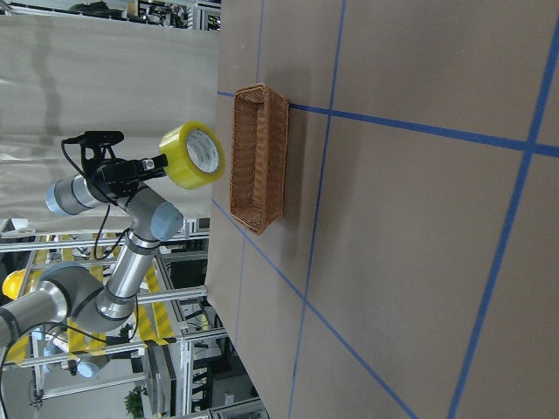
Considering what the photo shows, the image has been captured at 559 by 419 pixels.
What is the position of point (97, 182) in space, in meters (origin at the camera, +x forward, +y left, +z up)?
(0.732, 0.331, 0.047)

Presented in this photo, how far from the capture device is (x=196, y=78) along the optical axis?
193.2 cm

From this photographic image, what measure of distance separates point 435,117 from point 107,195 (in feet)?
1.881

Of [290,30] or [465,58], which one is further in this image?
[290,30]

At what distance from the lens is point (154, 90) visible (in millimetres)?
1882

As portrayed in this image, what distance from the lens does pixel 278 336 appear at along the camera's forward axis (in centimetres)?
99.6

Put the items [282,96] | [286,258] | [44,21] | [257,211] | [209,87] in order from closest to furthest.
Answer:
1. [282,96]
2. [286,258]
3. [257,211]
4. [44,21]
5. [209,87]

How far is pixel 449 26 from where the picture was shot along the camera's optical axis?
0.495 metres

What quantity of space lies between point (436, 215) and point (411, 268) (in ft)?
0.294

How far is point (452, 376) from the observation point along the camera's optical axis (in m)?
0.504

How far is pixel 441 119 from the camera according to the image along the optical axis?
0.510 m

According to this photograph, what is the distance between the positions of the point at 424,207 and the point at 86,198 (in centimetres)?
61.8

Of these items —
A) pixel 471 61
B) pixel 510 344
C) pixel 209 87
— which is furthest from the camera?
pixel 209 87

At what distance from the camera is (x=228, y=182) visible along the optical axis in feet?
4.434

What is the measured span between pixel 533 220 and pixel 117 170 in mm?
622

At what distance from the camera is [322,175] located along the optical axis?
0.788m

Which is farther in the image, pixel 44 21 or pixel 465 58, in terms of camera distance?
pixel 44 21

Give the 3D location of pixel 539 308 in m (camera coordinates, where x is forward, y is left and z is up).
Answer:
(0.401, -0.259, -0.100)

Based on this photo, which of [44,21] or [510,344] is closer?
[510,344]

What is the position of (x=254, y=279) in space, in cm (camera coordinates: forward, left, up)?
(114.0, 7.1, -20.3)

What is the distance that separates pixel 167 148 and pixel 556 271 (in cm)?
56.5

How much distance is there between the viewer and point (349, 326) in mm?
712

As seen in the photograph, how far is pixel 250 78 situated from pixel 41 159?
1.186 metres
